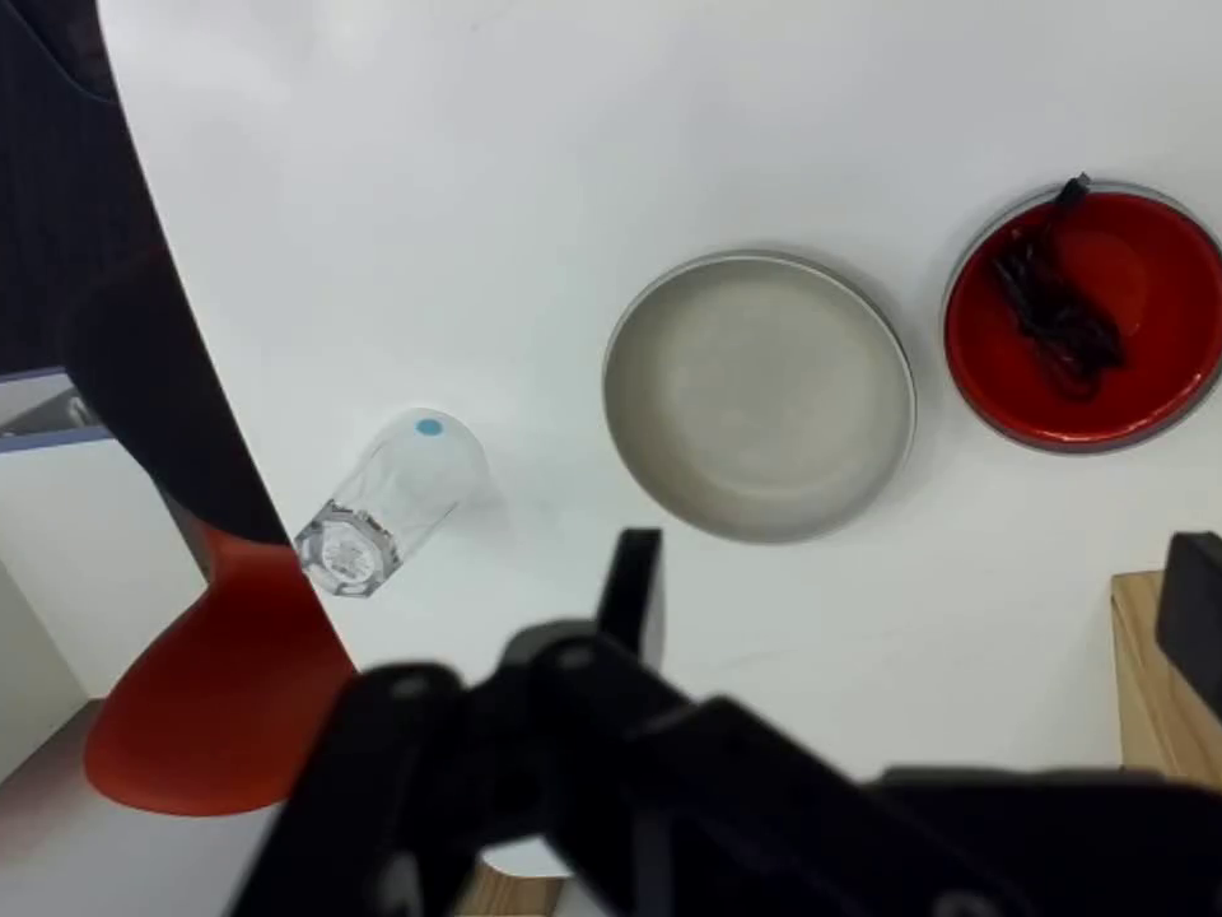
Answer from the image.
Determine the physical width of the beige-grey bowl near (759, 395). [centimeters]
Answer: Maybe 22.3 cm.
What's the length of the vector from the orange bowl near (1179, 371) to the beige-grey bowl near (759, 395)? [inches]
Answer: roughly 11.1 in
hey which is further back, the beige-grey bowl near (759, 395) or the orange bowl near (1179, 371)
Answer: Looks like the beige-grey bowl.
